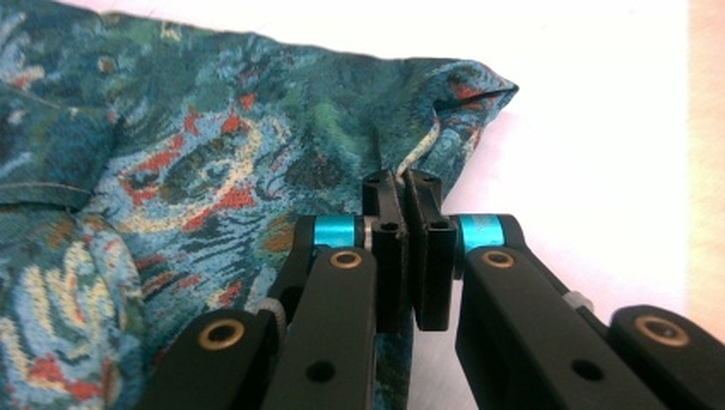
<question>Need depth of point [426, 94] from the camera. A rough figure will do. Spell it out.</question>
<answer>Fifteen centimetres.</answer>
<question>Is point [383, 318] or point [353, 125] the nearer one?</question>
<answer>Point [383, 318].</answer>
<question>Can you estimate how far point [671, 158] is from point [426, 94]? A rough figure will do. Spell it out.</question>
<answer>Ten centimetres.</answer>
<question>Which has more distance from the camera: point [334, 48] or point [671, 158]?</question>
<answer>Point [334, 48].</answer>
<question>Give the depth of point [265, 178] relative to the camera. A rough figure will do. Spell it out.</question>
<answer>Sixteen centimetres.</answer>
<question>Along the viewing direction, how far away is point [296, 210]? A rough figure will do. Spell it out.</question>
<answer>Fifteen centimetres.</answer>
